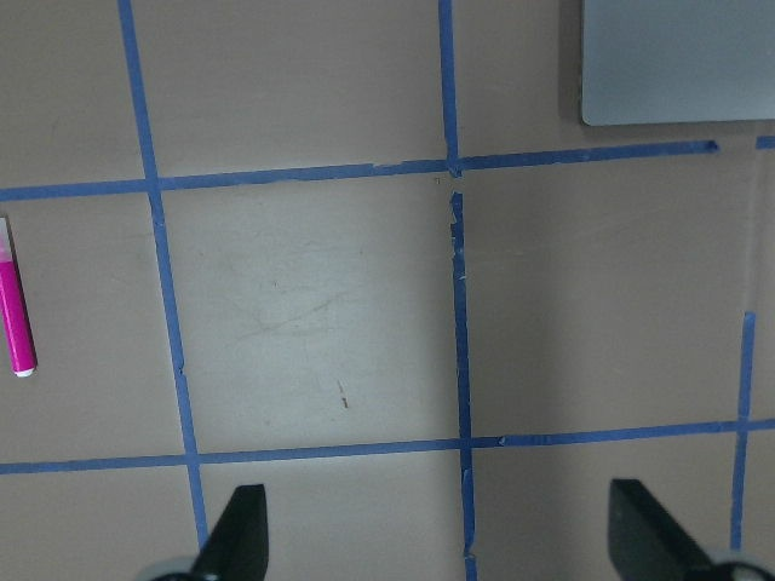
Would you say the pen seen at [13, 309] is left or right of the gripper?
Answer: Left
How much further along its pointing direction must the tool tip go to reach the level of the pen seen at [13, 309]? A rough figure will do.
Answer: Roughly 30 cm
